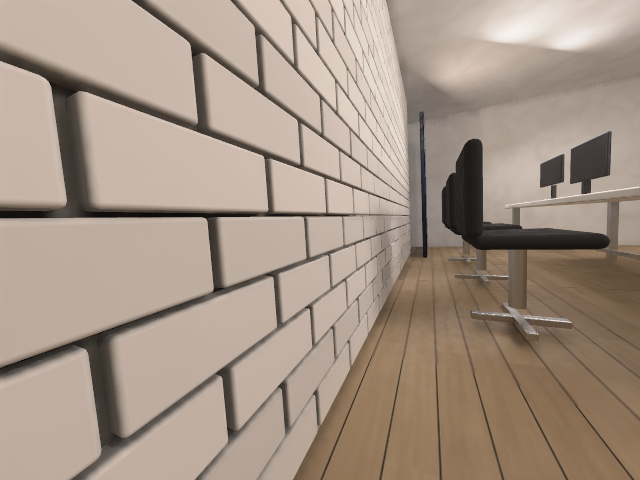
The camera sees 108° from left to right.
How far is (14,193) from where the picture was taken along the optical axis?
0.632 ft

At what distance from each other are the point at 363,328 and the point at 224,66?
1124 mm

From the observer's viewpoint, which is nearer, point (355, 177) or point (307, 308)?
point (307, 308)

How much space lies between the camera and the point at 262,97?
0.49 m

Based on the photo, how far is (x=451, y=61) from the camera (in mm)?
3055

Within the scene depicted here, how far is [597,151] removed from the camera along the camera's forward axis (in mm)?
2592

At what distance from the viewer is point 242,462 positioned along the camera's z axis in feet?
1.36

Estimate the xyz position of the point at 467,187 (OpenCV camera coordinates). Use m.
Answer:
(0.732, -0.260, 1.162)

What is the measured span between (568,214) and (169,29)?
590.6 centimetres

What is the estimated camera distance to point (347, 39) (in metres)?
1.03

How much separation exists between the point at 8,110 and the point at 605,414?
1.45m

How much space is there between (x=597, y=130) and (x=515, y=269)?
4768mm

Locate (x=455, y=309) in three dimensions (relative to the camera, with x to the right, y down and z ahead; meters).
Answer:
(0.949, 0.487, 1.640)

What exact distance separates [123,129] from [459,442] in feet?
3.41

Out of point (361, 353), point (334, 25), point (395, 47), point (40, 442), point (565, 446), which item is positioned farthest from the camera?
point (395, 47)

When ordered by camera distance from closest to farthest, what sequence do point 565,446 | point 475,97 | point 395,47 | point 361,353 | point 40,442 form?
1. point 40,442
2. point 565,446
3. point 361,353
4. point 395,47
5. point 475,97

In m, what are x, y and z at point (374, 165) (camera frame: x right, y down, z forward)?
(0.345, -0.471, 1.482)

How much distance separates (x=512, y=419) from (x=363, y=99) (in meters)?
1.48

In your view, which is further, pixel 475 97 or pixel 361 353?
pixel 475 97

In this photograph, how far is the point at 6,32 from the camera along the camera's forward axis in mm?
191

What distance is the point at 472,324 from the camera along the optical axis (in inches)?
55.28

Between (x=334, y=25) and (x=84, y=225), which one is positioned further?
(x=334, y=25)

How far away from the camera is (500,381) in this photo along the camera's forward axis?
0.92 metres
